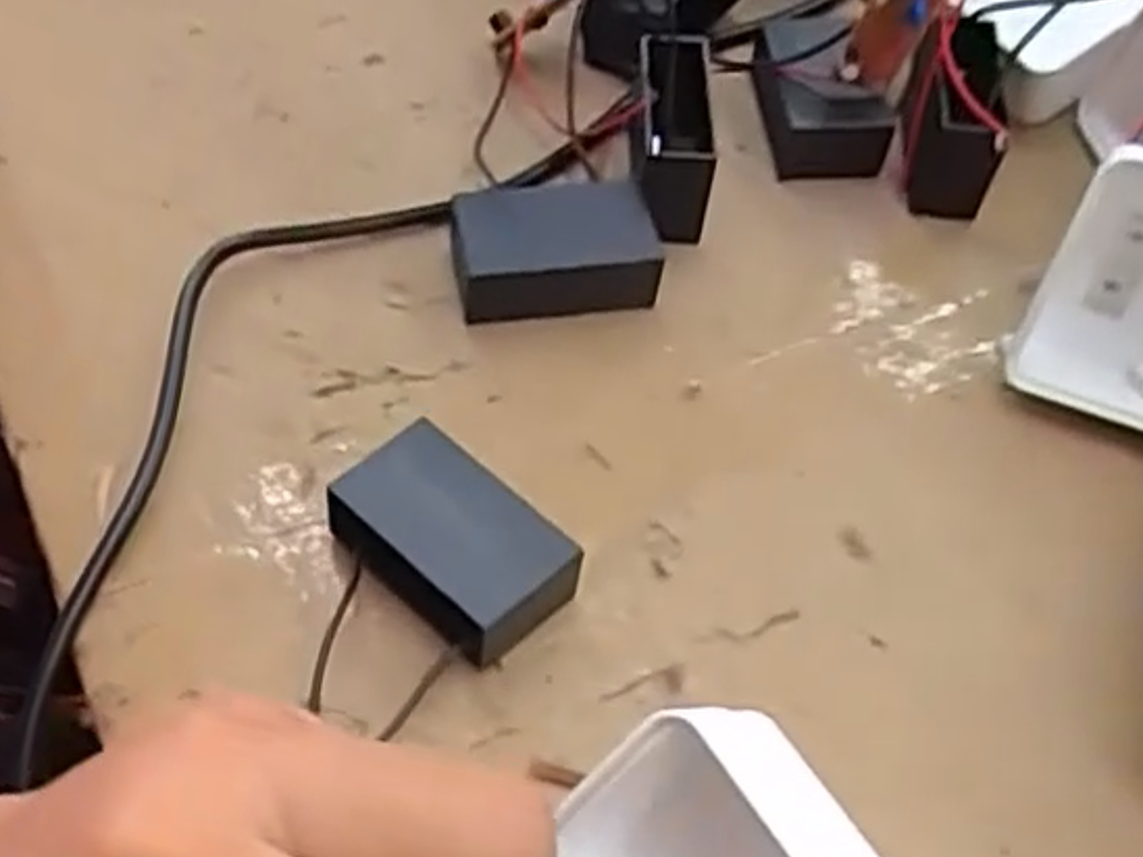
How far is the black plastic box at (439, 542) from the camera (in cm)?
26.1
